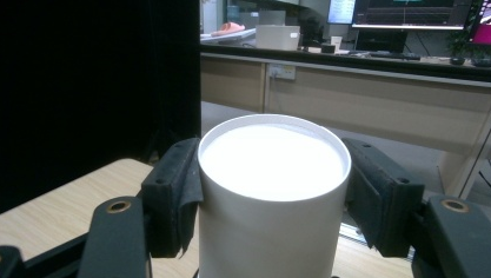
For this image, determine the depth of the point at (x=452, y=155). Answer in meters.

It's 1.47 m away.

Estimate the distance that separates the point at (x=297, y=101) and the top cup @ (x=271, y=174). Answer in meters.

That's roughly 1.58 m.

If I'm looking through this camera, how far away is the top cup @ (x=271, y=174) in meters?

0.08 m or so.

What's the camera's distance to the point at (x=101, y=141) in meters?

Depth: 1.31 m.

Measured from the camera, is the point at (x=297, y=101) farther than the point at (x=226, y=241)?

yep

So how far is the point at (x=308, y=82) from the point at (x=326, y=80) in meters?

Around 0.11 m, point to point.

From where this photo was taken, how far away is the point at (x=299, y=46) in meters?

Somewhere near 1.58 m.

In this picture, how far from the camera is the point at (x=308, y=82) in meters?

It's about 1.52 m away.

